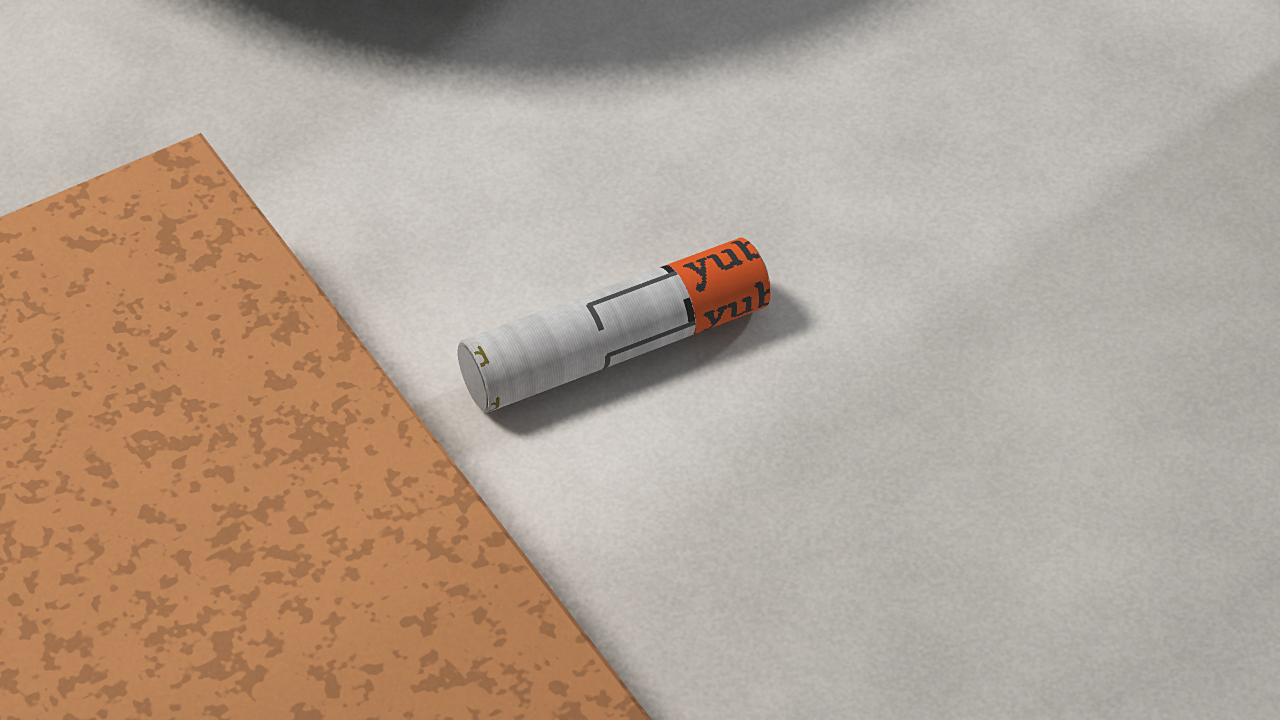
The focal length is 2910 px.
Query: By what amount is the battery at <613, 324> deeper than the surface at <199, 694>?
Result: 5.5 cm
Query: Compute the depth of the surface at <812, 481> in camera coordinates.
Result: 39.4 cm
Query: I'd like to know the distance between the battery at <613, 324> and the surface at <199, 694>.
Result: 8.6 cm
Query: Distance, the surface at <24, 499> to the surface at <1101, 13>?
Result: 18.9 cm
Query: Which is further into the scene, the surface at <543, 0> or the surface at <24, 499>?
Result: the surface at <543, 0>
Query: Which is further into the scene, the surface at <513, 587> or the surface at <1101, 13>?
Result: the surface at <1101, 13>
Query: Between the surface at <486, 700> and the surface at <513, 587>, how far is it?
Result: 1.7 cm
